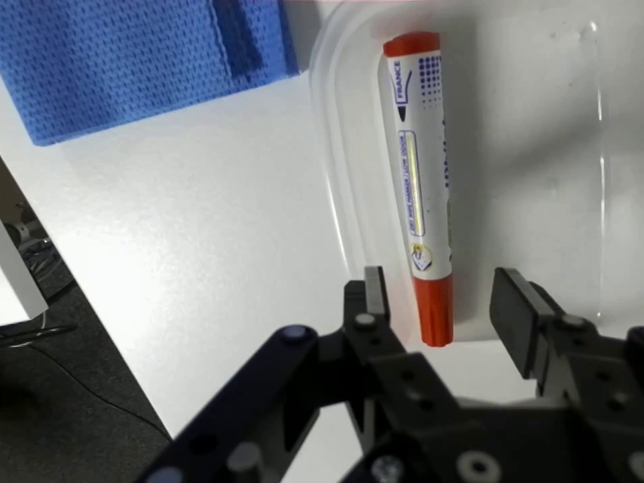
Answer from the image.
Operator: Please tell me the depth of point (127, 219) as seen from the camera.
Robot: 0.257 meters.
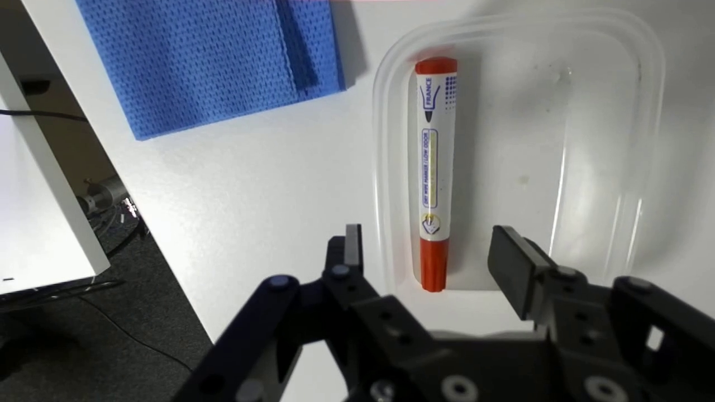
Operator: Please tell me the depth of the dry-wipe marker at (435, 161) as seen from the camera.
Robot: 0.217 meters.
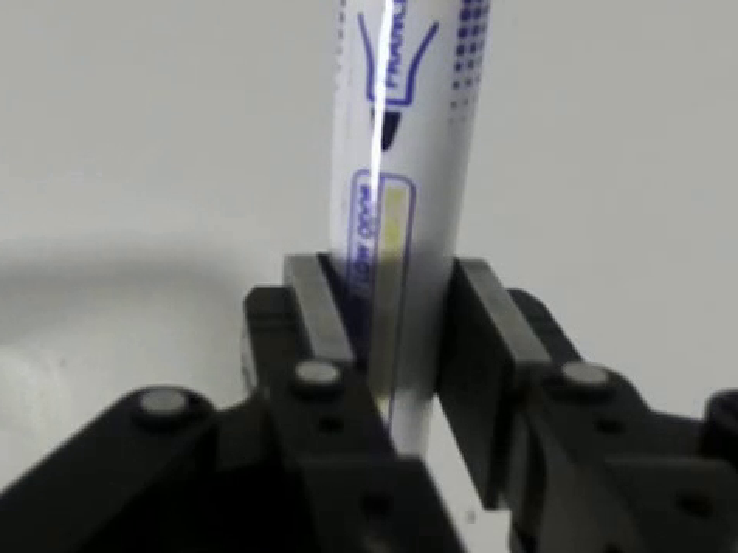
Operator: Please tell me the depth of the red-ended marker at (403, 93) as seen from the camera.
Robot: 0.143 meters.
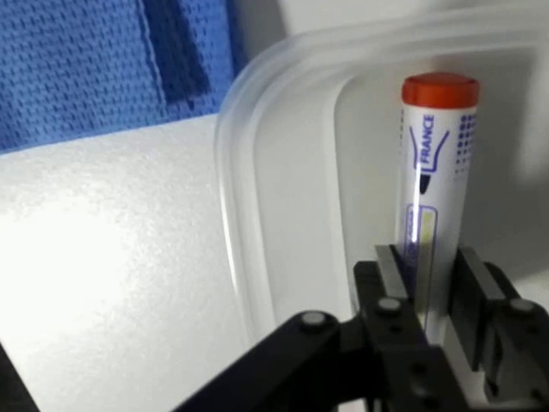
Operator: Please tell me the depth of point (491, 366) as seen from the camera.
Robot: 0.126 meters.
